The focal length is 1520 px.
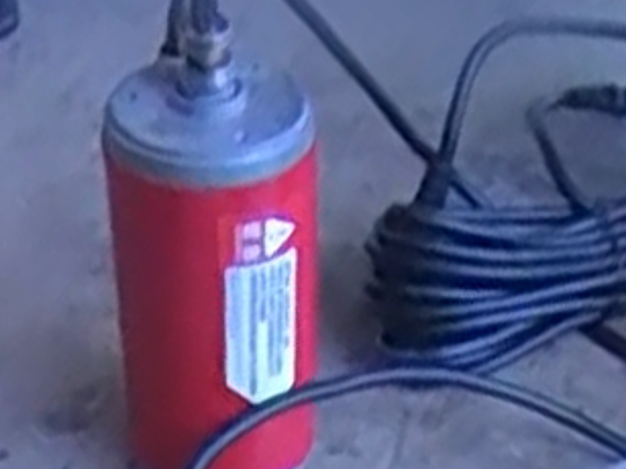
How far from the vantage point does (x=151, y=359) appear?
22.72 inches

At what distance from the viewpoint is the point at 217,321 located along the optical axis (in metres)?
0.559

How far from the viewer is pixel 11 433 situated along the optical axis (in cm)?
66.0

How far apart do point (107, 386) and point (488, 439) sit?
0.570ft

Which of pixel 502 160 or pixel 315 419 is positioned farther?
pixel 502 160

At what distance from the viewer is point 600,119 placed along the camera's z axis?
0.872 metres

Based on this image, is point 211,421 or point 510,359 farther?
point 510,359

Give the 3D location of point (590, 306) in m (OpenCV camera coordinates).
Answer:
(0.129, 0.034, 0.702)

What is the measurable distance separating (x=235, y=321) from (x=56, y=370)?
0.159m

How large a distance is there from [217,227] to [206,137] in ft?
0.104

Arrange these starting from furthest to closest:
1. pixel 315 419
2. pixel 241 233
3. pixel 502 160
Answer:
1. pixel 502 160
2. pixel 315 419
3. pixel 241 233

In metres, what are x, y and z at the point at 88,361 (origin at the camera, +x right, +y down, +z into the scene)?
(-0.103, 0.059, 0.700)

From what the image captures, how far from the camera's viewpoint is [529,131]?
79.3cm

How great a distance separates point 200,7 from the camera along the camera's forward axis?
1.730 ft

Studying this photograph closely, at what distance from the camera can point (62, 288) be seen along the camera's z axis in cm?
74.6

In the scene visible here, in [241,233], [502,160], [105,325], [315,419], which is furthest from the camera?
[502,160]

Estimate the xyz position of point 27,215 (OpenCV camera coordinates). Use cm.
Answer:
(-14.9, -1.0, 80.3)

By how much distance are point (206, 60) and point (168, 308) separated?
0.091m

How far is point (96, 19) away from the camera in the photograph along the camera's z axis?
95.3 cm

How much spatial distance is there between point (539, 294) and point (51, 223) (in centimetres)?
25.8

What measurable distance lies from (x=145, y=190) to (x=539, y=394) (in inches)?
8.81

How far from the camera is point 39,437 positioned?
25.85 inches

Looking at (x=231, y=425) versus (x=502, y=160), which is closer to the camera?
(x=231, y=425)
